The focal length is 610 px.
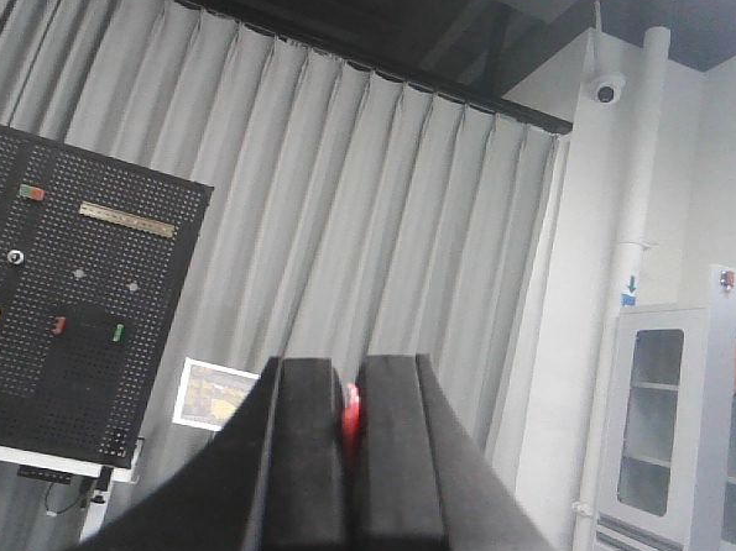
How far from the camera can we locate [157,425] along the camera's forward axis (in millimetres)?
2231

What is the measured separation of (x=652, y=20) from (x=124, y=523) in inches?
134.55

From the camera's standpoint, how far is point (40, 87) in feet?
7.570

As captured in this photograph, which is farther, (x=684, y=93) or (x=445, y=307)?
(x=684, y=93)

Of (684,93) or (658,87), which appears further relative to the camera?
(684,93)

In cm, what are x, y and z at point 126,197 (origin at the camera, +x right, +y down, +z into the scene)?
(-65.9, -21.5, 164.8)

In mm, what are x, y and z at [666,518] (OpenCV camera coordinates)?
(978, 796, 2104)

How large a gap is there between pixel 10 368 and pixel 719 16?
315.8 centimetres

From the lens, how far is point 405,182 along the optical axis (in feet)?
8.811

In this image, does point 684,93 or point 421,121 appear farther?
point 684,93

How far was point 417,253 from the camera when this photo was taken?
104.73 inches

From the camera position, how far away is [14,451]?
1497 millimetres

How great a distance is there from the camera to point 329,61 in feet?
8.693

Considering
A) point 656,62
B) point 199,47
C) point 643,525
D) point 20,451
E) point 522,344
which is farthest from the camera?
point 656,62

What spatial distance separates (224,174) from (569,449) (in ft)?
5.961

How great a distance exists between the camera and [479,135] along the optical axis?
2.803m

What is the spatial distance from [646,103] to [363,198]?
1.412 meters

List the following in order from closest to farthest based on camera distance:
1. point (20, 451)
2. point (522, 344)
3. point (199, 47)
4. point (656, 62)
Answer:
point (20, 451), point (199, 47), point (522, 344), point (656, 62)

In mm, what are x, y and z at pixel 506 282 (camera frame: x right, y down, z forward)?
(613, 29, 2738)

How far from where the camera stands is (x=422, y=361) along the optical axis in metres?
0.110

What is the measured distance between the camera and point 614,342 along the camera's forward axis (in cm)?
257.5

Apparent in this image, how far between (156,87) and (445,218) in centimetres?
133.4

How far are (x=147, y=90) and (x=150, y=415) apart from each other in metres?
1.267
